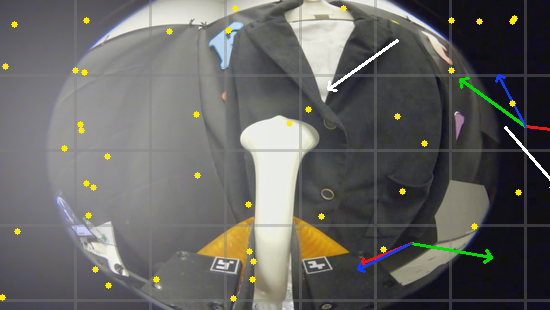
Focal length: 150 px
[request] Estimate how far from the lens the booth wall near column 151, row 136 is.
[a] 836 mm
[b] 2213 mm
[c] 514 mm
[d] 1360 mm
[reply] [c] 514 mm
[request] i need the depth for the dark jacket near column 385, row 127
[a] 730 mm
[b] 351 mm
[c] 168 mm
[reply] [c] 168 mm
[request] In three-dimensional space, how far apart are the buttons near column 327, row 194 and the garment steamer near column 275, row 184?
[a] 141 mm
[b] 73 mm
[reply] [a] 141 mm
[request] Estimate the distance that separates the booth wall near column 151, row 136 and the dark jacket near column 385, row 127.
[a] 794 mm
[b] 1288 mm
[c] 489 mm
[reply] [a] 794 mm
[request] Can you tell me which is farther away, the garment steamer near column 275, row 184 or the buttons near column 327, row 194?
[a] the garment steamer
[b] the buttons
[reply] [b] the buttons
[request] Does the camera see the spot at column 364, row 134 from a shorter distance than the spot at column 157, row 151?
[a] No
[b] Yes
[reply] [b] Yes
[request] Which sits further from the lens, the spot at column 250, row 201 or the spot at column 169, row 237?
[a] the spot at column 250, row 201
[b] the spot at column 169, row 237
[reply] [b] the spot at column 169, row 237
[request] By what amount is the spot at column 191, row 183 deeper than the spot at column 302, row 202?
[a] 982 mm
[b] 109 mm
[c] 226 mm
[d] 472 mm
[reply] [d] 472 mm
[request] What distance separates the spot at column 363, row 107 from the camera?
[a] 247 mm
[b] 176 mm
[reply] [b] 176 mm
